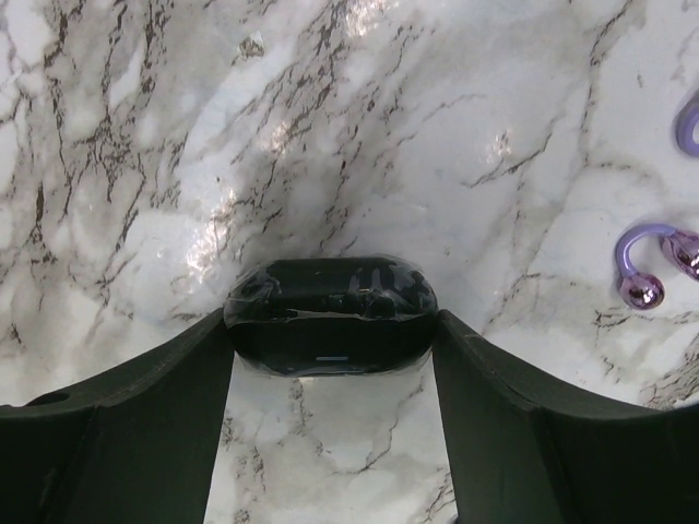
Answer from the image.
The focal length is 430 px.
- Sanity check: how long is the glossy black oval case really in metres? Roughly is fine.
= 0.06
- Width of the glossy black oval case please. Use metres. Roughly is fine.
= 0.04
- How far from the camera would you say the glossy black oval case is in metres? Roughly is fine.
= 0.12
